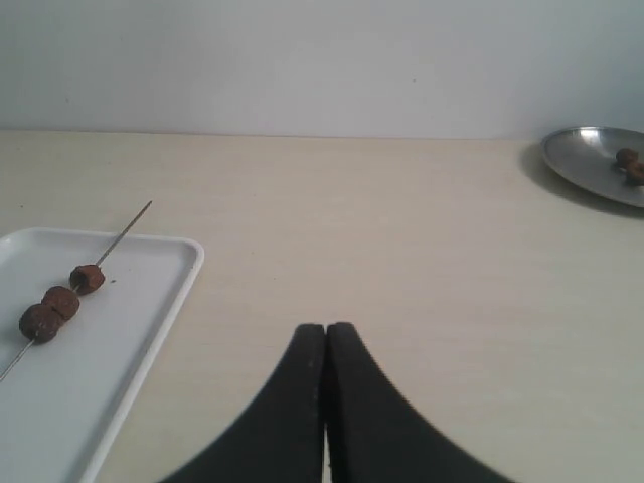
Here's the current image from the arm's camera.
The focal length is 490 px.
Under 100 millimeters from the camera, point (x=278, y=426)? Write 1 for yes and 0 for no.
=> 1
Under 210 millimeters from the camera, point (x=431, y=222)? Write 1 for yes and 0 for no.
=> 0
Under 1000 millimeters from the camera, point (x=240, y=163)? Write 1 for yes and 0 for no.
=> 1
